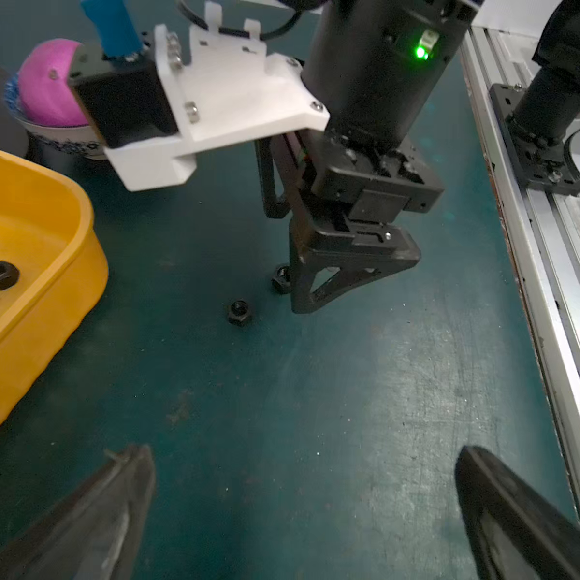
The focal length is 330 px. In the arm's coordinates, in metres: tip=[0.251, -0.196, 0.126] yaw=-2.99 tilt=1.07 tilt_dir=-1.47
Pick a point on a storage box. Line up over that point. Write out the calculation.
Storage box: at (11, 391)
Spot straight below the gripper: (286, 491)
Gap right in the picture ≈ -0.159 m
Gap up in the picture ≈ 0.045 m
Picture right, in the arm's axes = (cos(yaw), sin(yaw)) = (cos(-2.99), sin(-2.99)) = (-0.989, -0.151)
Picture up, in the arm's axes = (-sin(yaw), cos(yaw)) = (0.151, -0.989)
Move = gap right · picture right + gap up · picture up = -0.159 · (-0.989, -0.151) + 0.045 · (0.151, -0.989) = (0.164, -0.020) m
Goal = tip + move = (0.251, -0.196) + (0.164, -0.020) = (0.415, -0.216) m
Length of the move = √(0.164² + (-0.020)²) = 0.165 m
Lined up before moving (within 0.02 m)? 0.165 ≥ 0.02, so no
